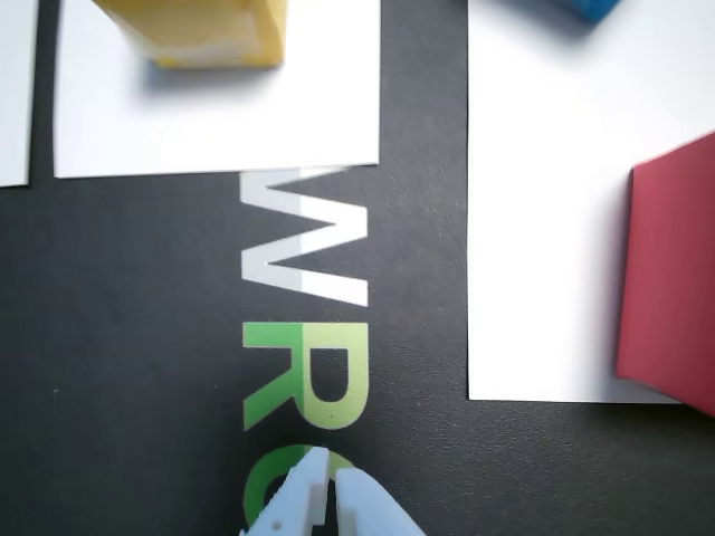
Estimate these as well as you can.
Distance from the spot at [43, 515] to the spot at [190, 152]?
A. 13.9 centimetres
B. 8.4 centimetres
A
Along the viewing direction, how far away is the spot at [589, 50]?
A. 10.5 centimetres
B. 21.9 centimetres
A
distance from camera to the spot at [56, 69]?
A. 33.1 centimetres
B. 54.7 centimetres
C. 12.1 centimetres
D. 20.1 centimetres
C
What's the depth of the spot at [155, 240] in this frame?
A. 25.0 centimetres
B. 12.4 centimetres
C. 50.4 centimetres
B
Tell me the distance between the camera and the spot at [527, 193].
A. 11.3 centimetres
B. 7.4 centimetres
A
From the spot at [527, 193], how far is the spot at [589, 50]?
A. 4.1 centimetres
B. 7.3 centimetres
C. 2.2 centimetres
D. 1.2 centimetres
A
